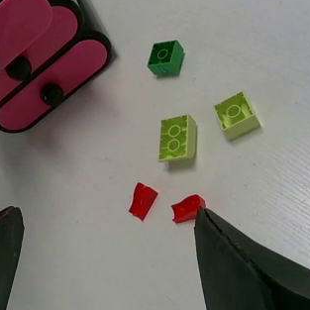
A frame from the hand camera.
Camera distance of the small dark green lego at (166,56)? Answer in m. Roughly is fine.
Estimated at 0.44 meters.
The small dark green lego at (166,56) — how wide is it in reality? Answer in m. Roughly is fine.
Approximately 0.04 meters.
